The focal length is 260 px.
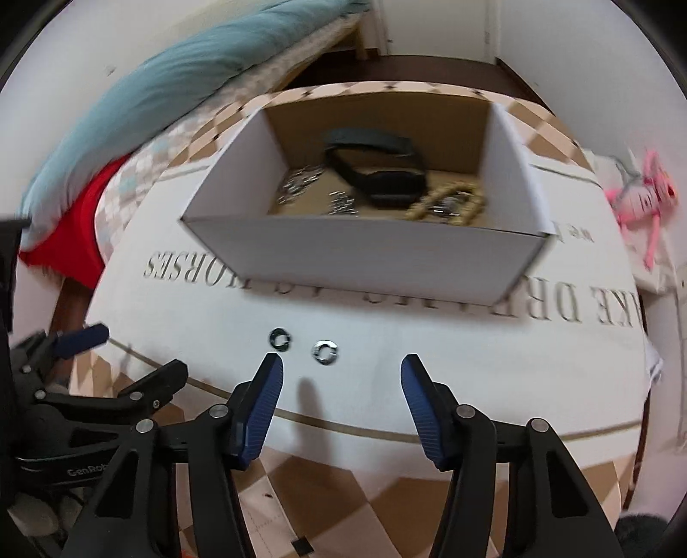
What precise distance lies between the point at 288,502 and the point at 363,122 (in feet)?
0.830

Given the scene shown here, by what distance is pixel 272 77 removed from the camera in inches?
18.90

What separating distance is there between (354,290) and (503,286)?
0.086 metres

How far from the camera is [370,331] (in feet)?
0.486

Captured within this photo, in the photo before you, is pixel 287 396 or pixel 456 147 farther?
pixel 456 147

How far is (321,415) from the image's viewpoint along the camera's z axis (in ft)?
0.437

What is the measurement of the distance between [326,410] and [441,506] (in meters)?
0.086

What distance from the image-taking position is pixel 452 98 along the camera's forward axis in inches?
5.14

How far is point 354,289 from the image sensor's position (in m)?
0.159

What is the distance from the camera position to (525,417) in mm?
108

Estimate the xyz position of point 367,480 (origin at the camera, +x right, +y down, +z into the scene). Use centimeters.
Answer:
(1.4, 9.9, 11.3)

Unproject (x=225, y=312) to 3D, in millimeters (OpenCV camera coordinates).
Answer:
(-81, 15, 173)

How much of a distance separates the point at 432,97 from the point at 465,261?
12.0 cm

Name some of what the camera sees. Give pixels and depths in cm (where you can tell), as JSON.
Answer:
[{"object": "black watch", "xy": [387, 180], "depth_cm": 16.6}, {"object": "dark ring", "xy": [279, 338]}, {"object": "silvery ring", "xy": [325, 352]}, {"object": "pink toy", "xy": [644, 193]}, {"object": "gold bracelet", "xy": [447, 206]}, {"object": "white cardboard box", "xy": [357, 253], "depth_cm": 12.1}]

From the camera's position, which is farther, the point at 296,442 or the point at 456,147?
the point at 456,147

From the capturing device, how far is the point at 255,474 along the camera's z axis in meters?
0.123

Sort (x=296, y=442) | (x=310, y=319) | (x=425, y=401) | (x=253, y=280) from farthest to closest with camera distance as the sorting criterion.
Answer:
(x=253, y=280), (x=310, y=319), (x=296, y=442), (x=425, y=401)

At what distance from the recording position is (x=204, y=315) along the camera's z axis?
175 mm
